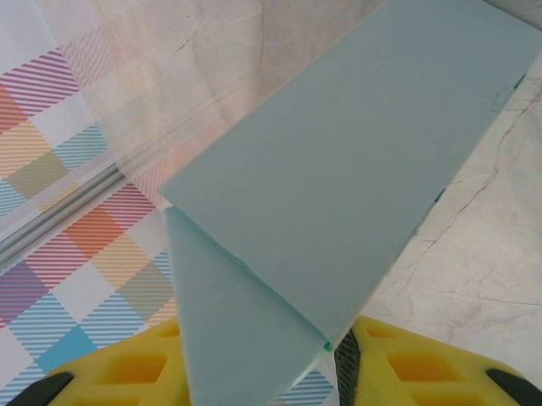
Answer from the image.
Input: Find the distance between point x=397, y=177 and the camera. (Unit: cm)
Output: 7.7 cm.
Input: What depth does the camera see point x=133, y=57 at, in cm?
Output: 29.8 cm.
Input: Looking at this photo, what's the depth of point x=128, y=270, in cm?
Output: 72.4 cm.
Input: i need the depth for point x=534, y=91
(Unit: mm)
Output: 104 mm.
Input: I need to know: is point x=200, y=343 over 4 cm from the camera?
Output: Yes.
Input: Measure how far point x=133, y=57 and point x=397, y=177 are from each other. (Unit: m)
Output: 0.289 m.
